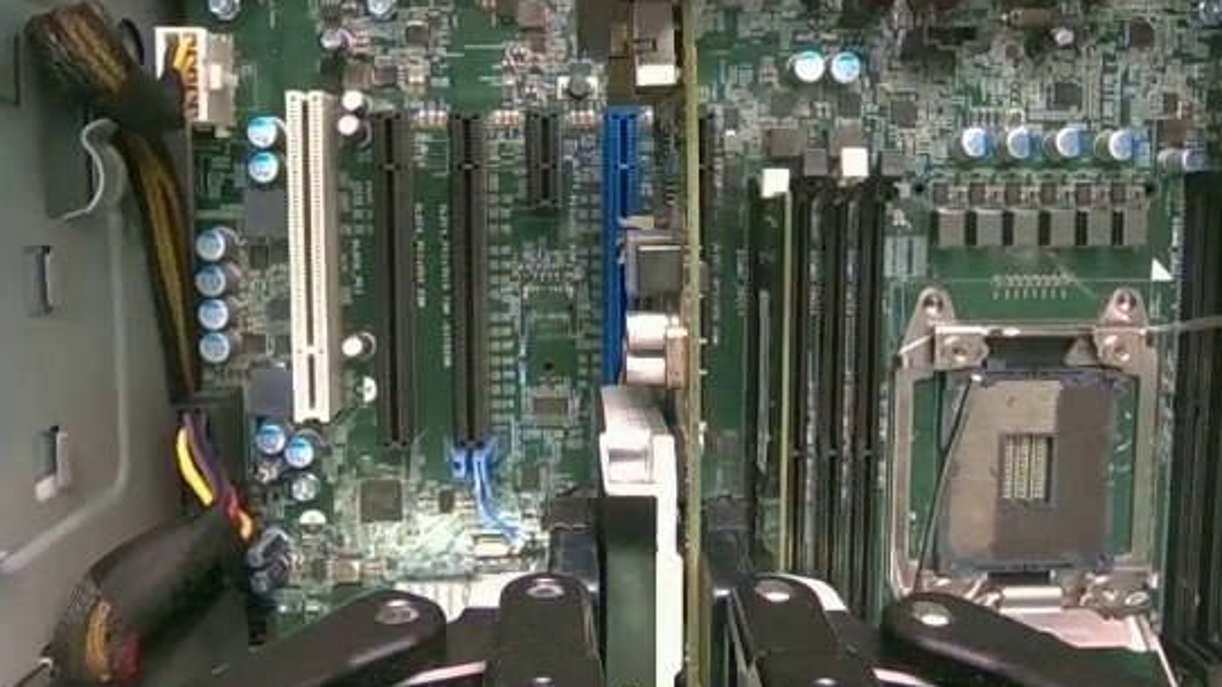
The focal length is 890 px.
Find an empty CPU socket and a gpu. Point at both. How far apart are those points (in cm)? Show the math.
Empty CPU socket: pixel (1020, 462), depth ~ 25.2 cm
Gpu: pixel (641, 471), depth ~ 13.6 cm
Gap across the image ~ 11.8 cm
Depth gap = 25.2 - 13.6 = 11.6 cm
Straight-line distance = sqrt(gap across the image**2 + depth gap**2) = sqrt(11.8**2 + 11.6**2) = 16.5 cm
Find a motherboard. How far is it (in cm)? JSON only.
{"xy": [454, 314], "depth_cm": 24.3}
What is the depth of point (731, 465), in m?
0.248
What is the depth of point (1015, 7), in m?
0.243
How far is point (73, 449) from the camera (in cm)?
19.4
